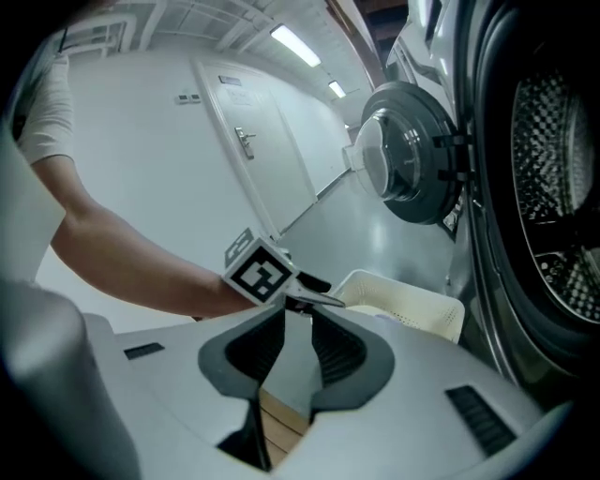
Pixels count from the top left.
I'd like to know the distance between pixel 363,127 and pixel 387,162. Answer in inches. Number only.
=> 8.5
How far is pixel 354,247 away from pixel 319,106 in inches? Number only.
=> 150.7
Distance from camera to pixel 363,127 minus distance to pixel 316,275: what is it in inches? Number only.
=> -13.5
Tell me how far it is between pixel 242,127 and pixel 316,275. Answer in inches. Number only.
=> 59.1
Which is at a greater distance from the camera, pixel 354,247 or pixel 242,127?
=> pixel 242,127
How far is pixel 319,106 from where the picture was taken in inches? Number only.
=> 108.9
